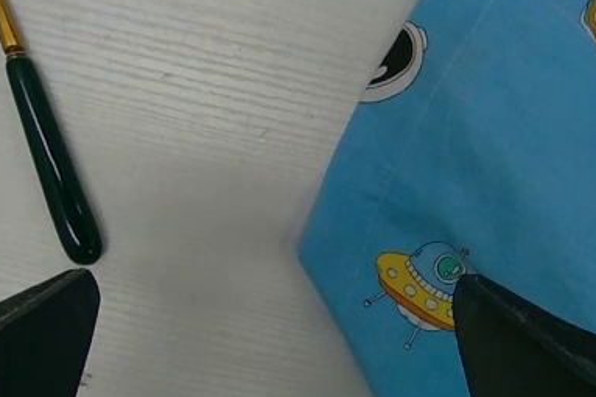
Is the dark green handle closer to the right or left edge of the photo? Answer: left
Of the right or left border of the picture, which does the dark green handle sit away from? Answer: right
